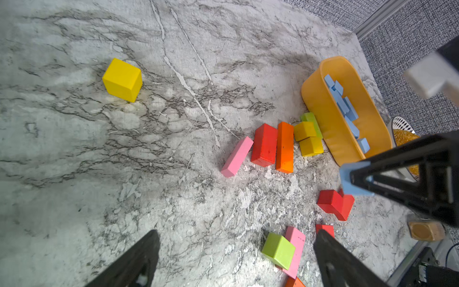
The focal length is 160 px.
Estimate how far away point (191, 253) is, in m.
0.19
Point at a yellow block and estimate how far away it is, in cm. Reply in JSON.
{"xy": [311, 147], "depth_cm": 29.9}
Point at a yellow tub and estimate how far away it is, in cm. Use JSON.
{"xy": [318, 98], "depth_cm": 33.0}
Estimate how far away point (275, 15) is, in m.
0.41
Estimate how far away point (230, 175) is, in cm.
22.1
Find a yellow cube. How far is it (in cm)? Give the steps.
Position in the image: (122, 78)
Endpoints: (115, 96), (129, 64)
Size in the image = sqrt((129 - 115)^2 + (96 - 64)^2) = 35 px
Actual size: about 3.9 cm
Distance from the camera = focal length * actual size / size in the image = 160 * 3.9 / 35 = 17.8 cm
